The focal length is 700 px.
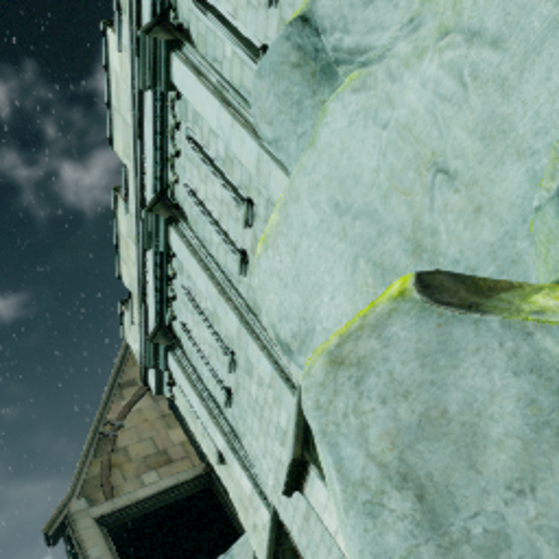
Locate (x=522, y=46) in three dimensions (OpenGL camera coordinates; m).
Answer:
(1.20, 1.11, -3.52)

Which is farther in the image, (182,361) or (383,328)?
(182,361)

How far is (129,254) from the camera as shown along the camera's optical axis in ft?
52.4

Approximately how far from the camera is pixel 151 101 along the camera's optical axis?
1217cm

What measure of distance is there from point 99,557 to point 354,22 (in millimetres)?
16611

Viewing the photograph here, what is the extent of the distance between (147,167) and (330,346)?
423 inches

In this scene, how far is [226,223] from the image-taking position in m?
11.5

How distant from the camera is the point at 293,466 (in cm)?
932

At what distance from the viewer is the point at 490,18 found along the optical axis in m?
3.72

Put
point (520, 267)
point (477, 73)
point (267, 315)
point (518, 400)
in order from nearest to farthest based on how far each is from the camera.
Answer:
point (518, 400) < point (520, 267) < point (477, 73) < point (267, 315)

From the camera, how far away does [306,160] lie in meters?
5.40

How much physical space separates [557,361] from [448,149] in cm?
174

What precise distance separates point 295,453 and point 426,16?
639 cm

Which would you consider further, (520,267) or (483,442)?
(520,267)

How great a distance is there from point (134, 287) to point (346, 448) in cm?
1393

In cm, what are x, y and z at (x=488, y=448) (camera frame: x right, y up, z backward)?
(81, -67, -263)

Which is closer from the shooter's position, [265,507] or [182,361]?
[265,507]

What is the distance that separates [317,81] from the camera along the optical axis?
6.33 meters

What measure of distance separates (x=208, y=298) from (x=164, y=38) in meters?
4.14

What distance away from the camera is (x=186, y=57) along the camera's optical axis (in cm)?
1075

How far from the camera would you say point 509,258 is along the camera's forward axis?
3564 millimetres

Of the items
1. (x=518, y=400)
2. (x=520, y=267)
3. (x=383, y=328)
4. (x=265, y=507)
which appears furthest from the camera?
(x=265, y=507)

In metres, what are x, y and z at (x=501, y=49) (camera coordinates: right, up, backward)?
(1.13, 1.14, -3.64)
